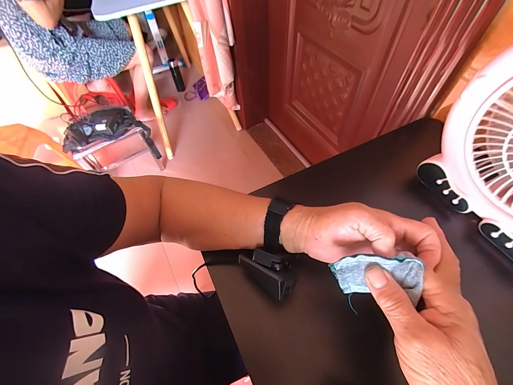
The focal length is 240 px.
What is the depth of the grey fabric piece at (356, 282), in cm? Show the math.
Edges: (332, 273), (424, 266)
Actual size ≈ 8.3 cm
Size in pixels = √((424 − 332)² + (273 − 266)²) = 92 px
Depth = focal length × actual size ÷ size in pixels = 240 × 8.3 ÷ 92 = 21.7 cm
